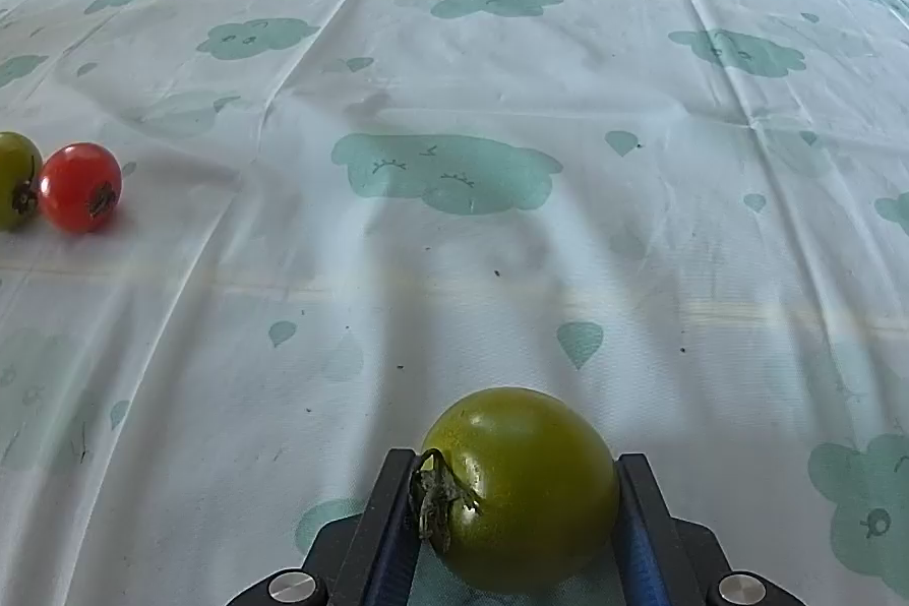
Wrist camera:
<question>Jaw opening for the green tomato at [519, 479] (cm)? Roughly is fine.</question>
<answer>Approx. 4 centimeters.</answer>
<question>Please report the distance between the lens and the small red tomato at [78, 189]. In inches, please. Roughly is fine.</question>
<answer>Approx. 6 inches.</answer>
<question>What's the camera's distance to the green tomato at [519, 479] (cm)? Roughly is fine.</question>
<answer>Approx. 10 centimeters.</answer>
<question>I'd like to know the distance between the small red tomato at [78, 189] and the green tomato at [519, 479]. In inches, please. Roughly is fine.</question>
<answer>Approx. 7 inches.</answer>
